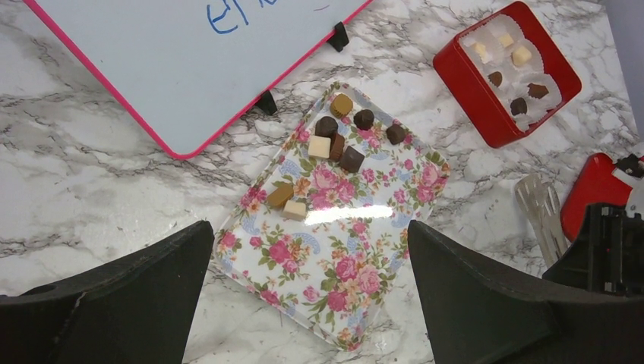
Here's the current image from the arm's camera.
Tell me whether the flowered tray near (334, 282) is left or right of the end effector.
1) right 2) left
1) right
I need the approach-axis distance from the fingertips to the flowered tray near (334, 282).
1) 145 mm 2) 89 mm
2) 89 mm
